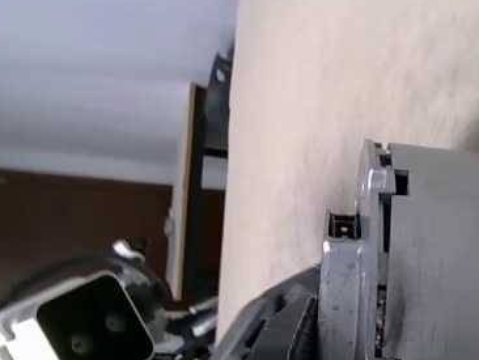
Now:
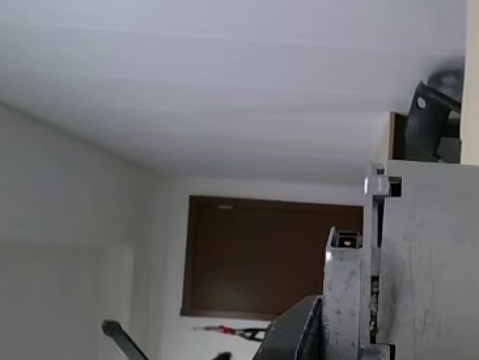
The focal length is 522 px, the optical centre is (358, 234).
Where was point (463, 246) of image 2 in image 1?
moved
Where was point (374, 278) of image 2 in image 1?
on the gripper
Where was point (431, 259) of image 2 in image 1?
moved
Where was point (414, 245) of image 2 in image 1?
moved
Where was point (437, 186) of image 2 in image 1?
moved
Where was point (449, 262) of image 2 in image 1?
moved
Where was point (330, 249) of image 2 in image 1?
on the gripper
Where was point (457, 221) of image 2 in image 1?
moved
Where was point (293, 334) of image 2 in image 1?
on the gripper
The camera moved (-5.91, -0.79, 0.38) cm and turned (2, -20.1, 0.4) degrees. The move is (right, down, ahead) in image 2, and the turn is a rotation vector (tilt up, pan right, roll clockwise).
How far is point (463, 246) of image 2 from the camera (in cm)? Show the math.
Same point in image 1: it moved, so can't triangulate
Estimated depth ≈ 8.4 cm
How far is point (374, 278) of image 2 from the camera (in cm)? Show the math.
Same point in image 1: it moves with the camera, so can't triangulate
Estimated depth ≈ 8.2 cm
